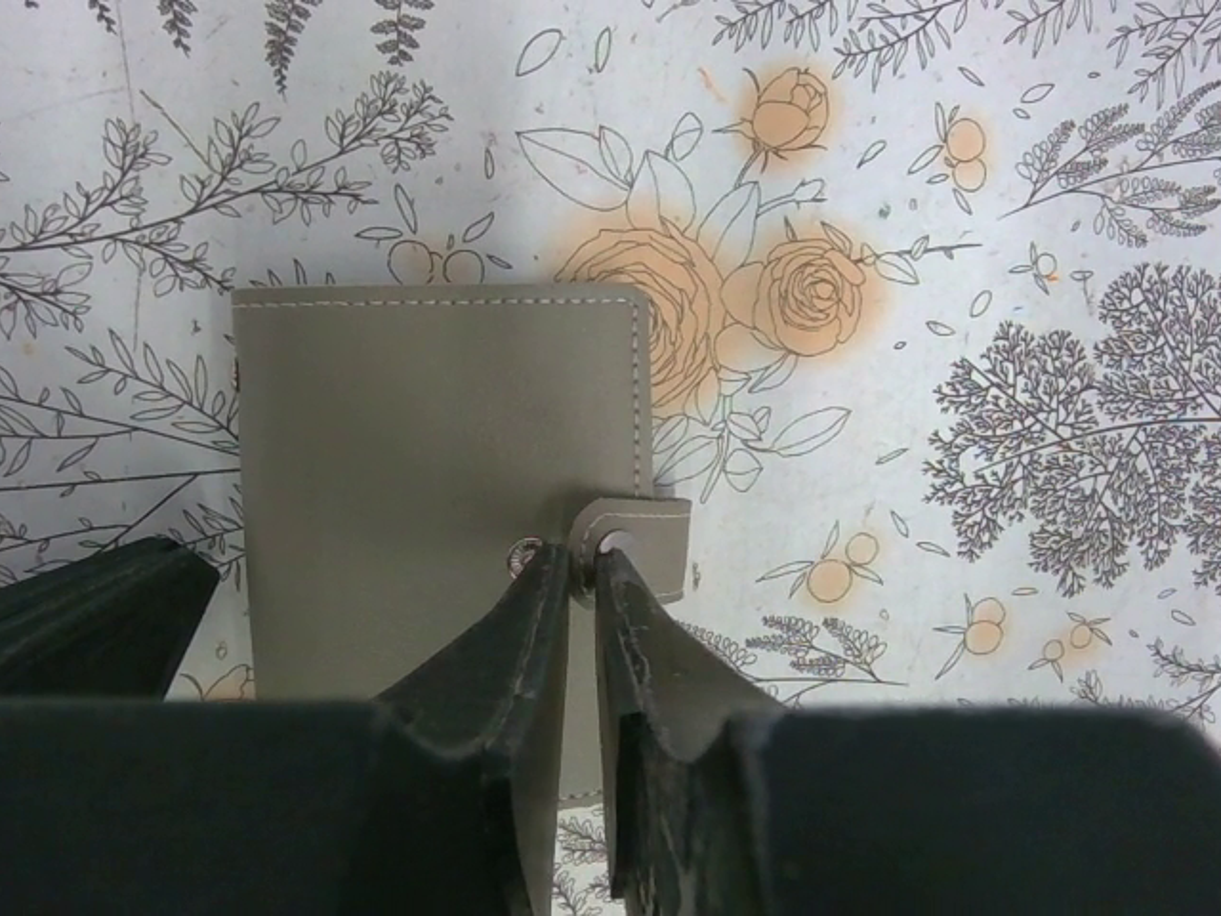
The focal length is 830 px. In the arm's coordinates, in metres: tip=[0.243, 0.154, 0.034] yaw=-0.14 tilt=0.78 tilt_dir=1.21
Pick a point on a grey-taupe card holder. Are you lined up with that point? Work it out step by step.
Grey-taupe card holder: at (445, 401)
Where the gripper would land if it went straight down: (569, 554)
Error right in the picture ≈ -0.022 m
Error up in the picture ≈ 0.029 m
Picture right, in the arm's axes = (cos(yaw), sin(yaw)) = (cos(-0.14), sin(-0.14)) = (0.990, -0.140)
Picture up, in the arm's axes = (-sin(yaw), cos(yaw)) = (0.140, 0.990)
Move = error right * picture right + error up * picture up = -0.022 * (0.990, -0.140) + 0.029 * (0.140, 0.990) = (-0.018, 0.032) m
Target = tip + move = (0.243, 0.154) + (-0.018, 0.032) = (0.225, 0.186) m
Distance to move = sqrt((-0.018)^2 + 0.032^2) = 0.037 m
Lined up (within 0.02 m)? 0.037 >= 0.02, so no
